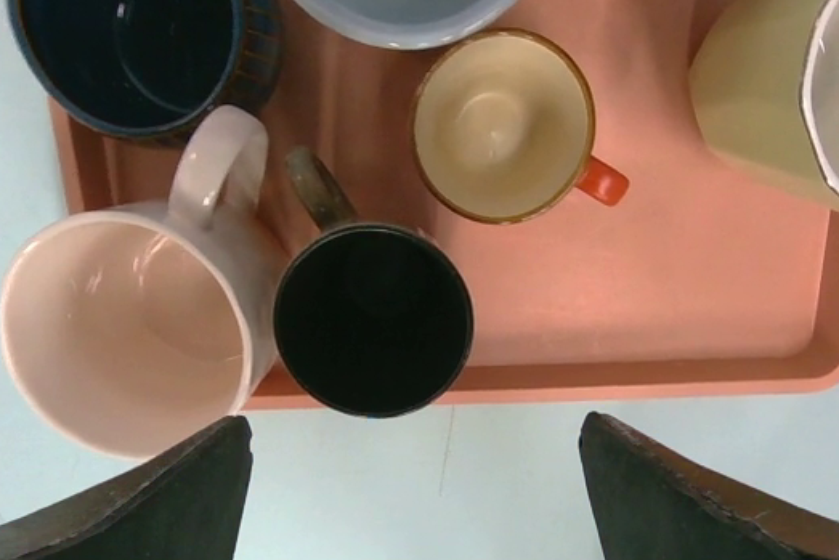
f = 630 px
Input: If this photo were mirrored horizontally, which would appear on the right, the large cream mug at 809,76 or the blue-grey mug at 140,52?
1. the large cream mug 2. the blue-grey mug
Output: 2
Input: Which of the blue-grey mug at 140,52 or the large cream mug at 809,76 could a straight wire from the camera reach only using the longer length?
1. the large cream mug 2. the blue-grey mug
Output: 2
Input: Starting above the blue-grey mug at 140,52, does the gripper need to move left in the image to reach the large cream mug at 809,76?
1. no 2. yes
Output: 1
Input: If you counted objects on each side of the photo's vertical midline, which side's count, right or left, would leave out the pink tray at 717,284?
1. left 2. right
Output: 1
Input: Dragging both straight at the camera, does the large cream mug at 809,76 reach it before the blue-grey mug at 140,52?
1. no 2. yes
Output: 2
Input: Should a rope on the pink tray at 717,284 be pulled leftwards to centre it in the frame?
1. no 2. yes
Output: 2
